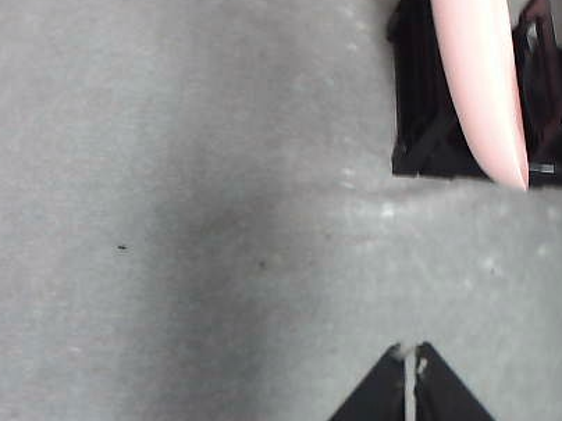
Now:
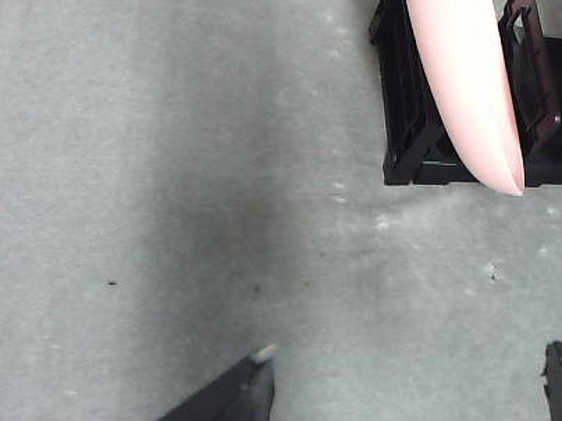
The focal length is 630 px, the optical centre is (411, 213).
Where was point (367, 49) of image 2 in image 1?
[384, 45]
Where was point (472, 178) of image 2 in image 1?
[479, 173]
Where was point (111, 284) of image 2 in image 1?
[122, 247]
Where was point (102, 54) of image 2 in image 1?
[128, 28]
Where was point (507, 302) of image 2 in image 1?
[504, 296]
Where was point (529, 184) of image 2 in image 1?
[532, 184]
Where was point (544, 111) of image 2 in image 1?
[552, 116]
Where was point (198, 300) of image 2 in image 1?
[205, 270]
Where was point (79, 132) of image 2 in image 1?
[101, 100]
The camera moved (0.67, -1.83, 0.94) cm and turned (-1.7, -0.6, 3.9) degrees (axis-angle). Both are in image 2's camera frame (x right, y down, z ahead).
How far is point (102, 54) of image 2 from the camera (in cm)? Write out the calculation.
Match in image 1: (128, 28)
Lens distortion: small
Corrected for the turn = (128, 28) rotated by (1.7, 0.6, -3.9) degrees = (121, 28)
Parallax in y = 28 - 54 = -26 px
Pixels from centre = 28 - 213 = -185 px
Depth = (focal length · move down - pixels from centre · move ahead) / parallax = (630 · (-1.83) - (-185) · 0.94) / (-26) = (-1152.9 - (-173.9)) / (-26) = -979 / (-26) = 37.7 cm
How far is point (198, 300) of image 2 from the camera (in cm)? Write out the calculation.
Match in image 1: (205, 270)
Lens distortion: small
Corrected for the turn = (205, 270) rotated by (1.7, 0.6, -3.9) degrees = (216, 265)
Parallax in y = 265 - 300 = -35 px
Pixels from centre = 265 - 213 = 52 px
Depth = (focal length · move down - pixels from centre · move ahead) / parallax = (630 · (-1.83) - 52 · 0.94) / (-35) = (-1152.9 - 48.88) / (-35) = -1201.78 / (-35) = 34.3 cm
